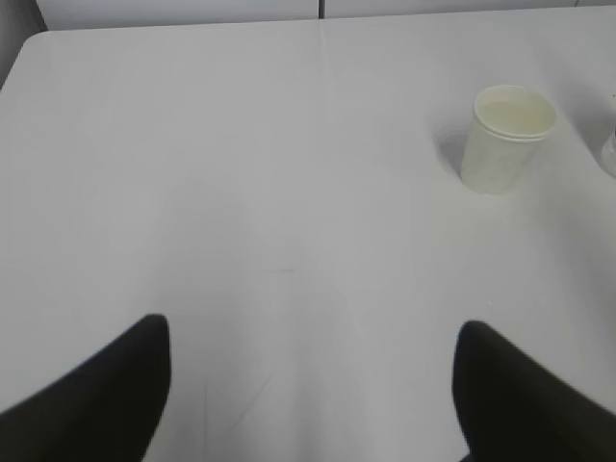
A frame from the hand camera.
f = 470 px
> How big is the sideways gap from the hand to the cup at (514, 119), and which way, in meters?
right: 0.172m
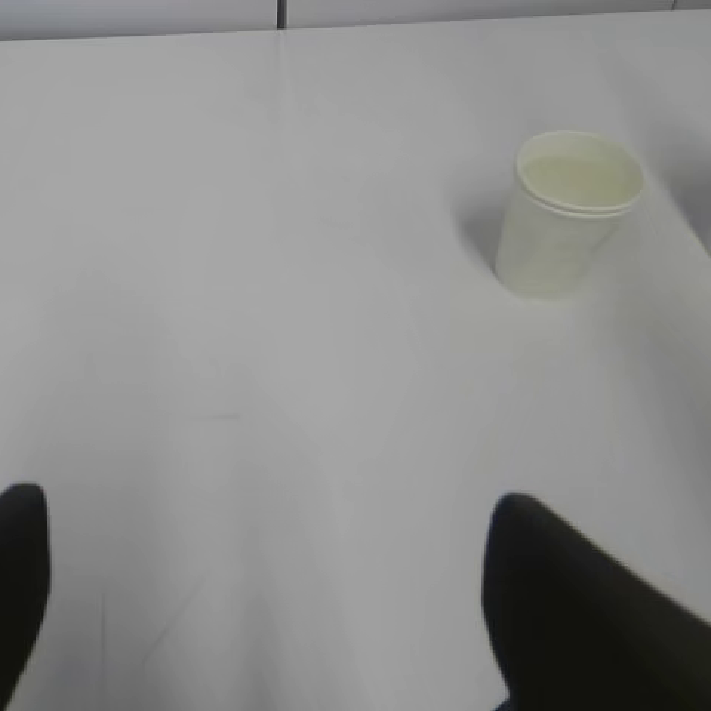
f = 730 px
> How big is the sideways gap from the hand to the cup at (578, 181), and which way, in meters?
right: 0.172m
